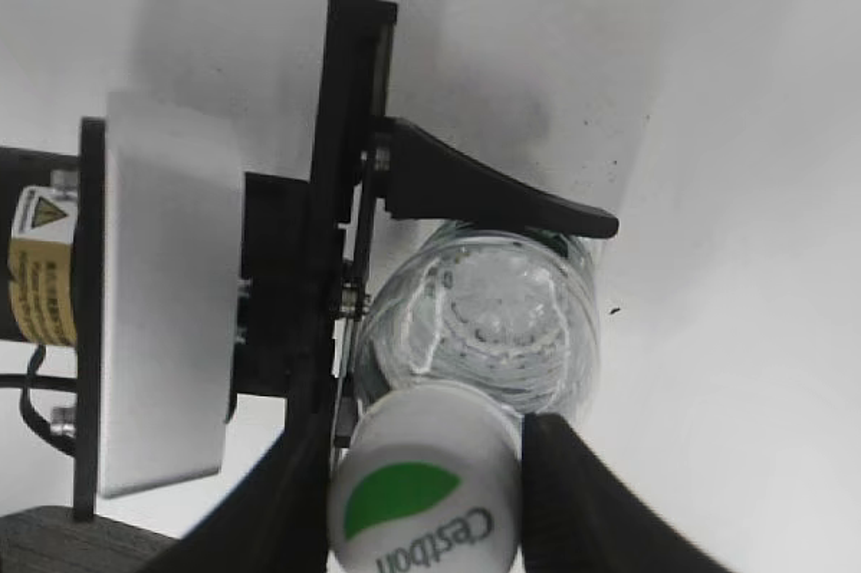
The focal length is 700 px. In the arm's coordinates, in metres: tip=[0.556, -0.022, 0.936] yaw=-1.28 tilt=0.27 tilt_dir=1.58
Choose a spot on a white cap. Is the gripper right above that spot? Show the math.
White cap: pixel (426, 520)
Going straight down, the gripper lands at: (429, 466)
Gap right in the picture: about 0.003 m
Gap up in the picture: about -0.001 m
Picture right, in the arm's axes = (cos(yaw), sin(yaw)) = (cos(-1.28), sin(-1.28)) = (0.287, -0.958)
Picture up, in the arm's axes = (-sin(yaw), cos(yaw)) = (0.958, 0.287)
Move = gap right * picture right + gap up * picture up = 0.003 * (0.287, -0.958) + (-0.001) * (0.958, 0.287) = (0.000, -0.003) m
Goal = tip + move = (0.556, -0.022) + (0.000, -0.003) = (0.556, -0.025) m
Distance to move = sqrt(0.000^2 + (-0.003)^2) = 0.003 m
Lined up (within 0.02 m)? 0.003 < 0.02, so yes
